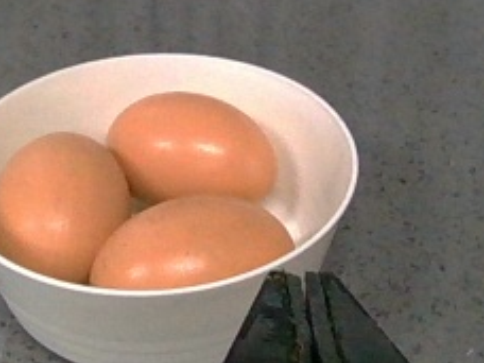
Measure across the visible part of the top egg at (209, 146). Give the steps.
True span: about 5.3 cm
Edges: (109, 146), (272, 146)
Apparent span = 272 - 109 = 163 px
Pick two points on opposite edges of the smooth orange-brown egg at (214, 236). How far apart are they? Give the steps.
True span: about 5.1 cm
Edges: (98, 256), (283, 225)
Apparent span = sqrt((283 - 98)^2 + (256 - 225)^2) = 188 px
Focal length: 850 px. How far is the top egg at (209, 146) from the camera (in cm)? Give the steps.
Depth = focal length * true span / apparent span = 850 * 5.3 / 163 = 27.6 cm
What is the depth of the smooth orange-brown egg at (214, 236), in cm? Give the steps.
Depth = focal length * true span / apparent span = 850 * 5.1 / 188 = 23.1 cm
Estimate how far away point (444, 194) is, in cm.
30.5
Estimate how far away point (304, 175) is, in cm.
27.1
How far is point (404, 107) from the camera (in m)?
0.36
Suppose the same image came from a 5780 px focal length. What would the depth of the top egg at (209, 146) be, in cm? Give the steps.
Depth = focal length * true span / apparent span = 5780 * 5.3 / 163 = 187.9 cm
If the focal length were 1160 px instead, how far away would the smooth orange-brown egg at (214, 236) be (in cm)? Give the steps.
Depth = focal length * true span / apparent span = 1160 * 5.1 / 188 = 31.5 cm
